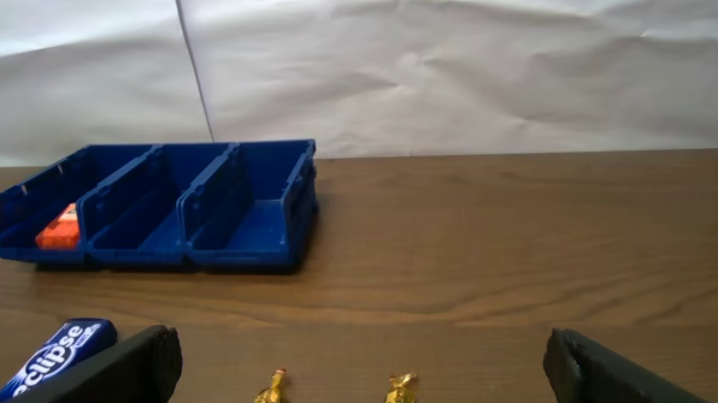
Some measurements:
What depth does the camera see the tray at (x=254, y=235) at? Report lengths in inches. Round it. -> 17 inches.
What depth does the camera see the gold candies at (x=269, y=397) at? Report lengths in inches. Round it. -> 10 inches.
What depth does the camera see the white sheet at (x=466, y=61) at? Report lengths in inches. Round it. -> 21 inches.
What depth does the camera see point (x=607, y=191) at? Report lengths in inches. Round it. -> 19 inches.
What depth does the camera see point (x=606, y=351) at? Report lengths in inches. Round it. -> 3 inches.
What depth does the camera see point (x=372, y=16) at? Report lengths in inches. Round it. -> 20 inches.
